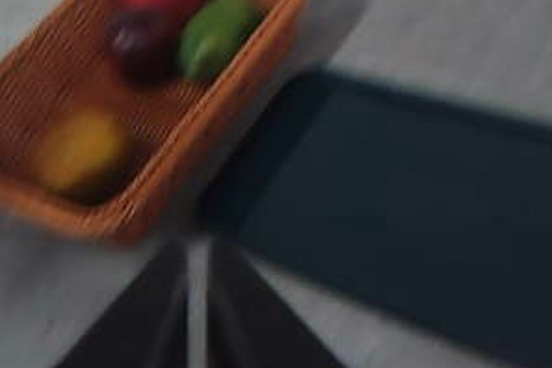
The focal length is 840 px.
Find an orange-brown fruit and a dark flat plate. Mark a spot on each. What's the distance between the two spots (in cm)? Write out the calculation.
Orange-brown fruit: pixel (82, 151), depth: about 54.8 cm
Dark flat plate: pixel (458, 223), depth: about 49.1 cm
Gap in the image plane: about 23.0 cm
Depth gap = 54.8 - 49.1 = 5.7 cm
Total distance = sqrt(gap in the image plane^2 + depth gap^2) = sqrt(23.0^2 + 5.7^2) = 23.7 cm
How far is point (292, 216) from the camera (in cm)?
52.7
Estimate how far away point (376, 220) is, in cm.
50.8
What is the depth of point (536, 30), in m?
0.592
